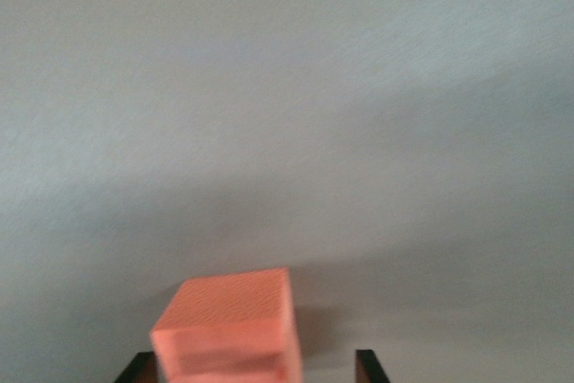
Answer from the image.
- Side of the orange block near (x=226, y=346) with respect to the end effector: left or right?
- left
